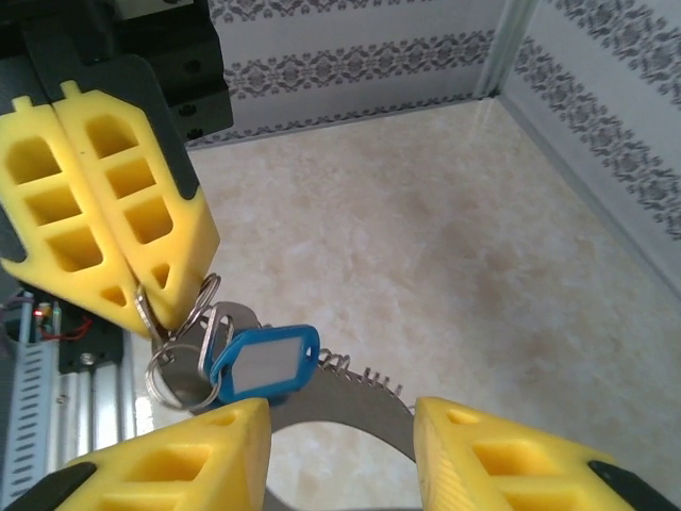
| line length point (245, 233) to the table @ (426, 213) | 28 centimetres |
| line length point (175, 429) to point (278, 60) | 73 centimetres |
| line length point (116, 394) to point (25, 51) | 46 centimetres |
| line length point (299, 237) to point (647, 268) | 51 centimetres |
